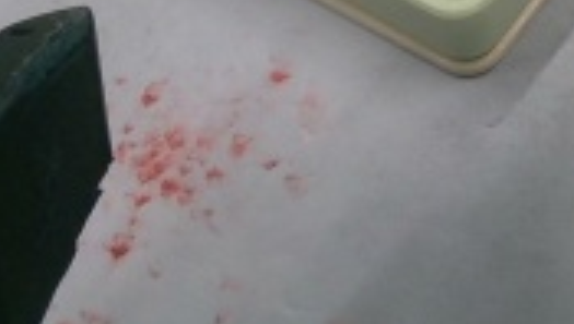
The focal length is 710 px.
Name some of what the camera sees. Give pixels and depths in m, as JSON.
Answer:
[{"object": "red speckles", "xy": [175, 162], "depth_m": 0.158}]

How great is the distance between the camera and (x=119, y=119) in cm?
16.8

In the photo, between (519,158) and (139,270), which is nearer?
(519,158)

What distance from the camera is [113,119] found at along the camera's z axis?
16.9 centimetres

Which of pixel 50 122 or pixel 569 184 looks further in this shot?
pixel 569 184

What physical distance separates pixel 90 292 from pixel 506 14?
0.332 feet

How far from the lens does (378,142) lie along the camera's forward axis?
142mm

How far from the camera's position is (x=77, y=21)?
0.100 metres

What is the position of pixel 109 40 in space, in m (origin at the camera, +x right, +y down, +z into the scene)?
(-0.044, -0.031, 0.180)

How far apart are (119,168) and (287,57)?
45 mm

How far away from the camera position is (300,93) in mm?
153

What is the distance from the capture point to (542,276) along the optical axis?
121 millimetres

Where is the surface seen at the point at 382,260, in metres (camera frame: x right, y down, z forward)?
(0.018, 0.018, 0.133)

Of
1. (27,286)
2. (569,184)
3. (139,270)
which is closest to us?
(27,286)

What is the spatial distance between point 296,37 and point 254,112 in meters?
0.020

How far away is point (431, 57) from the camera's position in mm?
141

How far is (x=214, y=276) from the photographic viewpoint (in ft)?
0.472
